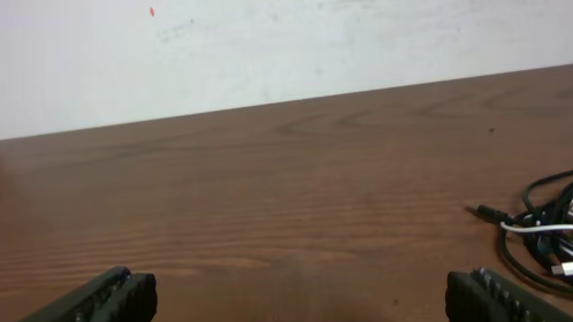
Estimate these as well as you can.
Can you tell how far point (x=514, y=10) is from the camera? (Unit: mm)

529 mm.

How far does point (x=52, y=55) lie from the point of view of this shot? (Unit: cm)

58.7 cm.

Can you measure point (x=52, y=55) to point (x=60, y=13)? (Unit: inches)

2.7 in.

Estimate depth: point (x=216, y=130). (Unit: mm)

566 mm.

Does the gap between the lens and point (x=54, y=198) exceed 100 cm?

No.

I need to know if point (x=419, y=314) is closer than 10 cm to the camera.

No.

